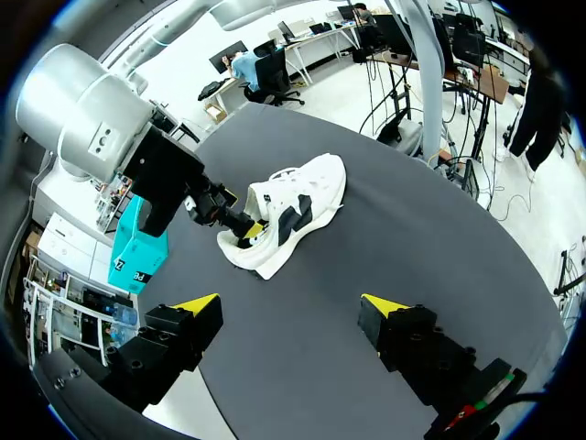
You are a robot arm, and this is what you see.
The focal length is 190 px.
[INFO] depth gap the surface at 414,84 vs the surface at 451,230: 142 cm
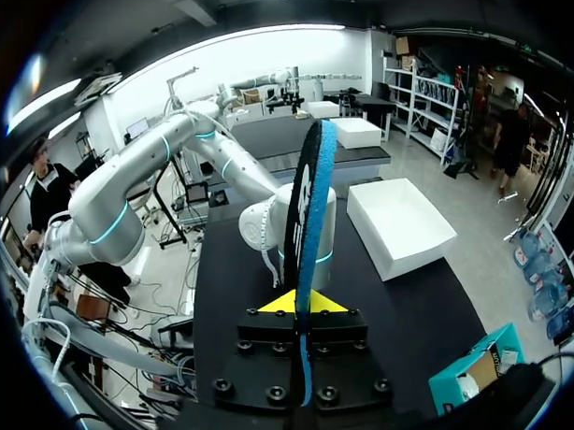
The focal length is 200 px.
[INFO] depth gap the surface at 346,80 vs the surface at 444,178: 139 cm
